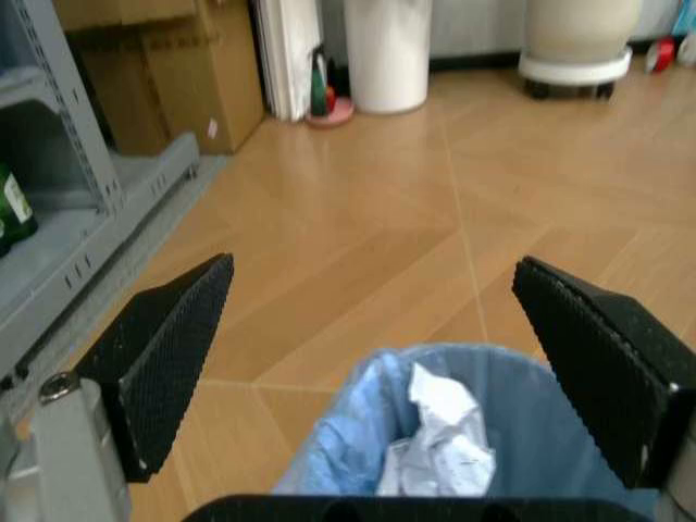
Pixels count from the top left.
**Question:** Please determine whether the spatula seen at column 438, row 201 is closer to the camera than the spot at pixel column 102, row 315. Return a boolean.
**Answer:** Not found

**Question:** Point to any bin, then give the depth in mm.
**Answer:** column 523, row 436, 288 mm

